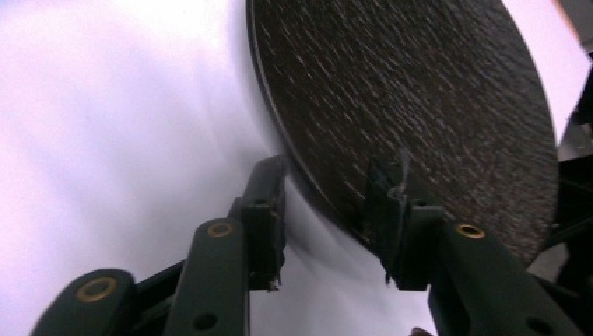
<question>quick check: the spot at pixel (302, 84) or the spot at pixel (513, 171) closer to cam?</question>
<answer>The spot at pixel (302, 84).</answer>
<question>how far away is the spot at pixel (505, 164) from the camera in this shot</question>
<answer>180 mm.</answer>
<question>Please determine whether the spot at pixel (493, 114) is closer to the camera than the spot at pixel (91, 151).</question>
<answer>No.</answer>
